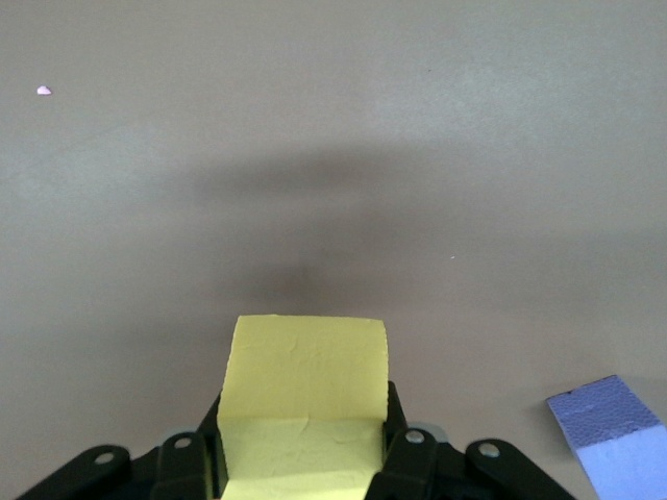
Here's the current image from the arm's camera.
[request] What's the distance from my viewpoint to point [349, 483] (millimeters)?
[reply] 128
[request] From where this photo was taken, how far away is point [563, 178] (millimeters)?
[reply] 289
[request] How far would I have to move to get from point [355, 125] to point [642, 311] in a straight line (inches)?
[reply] 10.3
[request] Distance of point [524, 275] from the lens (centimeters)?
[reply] 31.1
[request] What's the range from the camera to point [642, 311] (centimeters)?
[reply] 30.5
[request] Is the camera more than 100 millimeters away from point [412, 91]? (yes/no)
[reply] Yes.
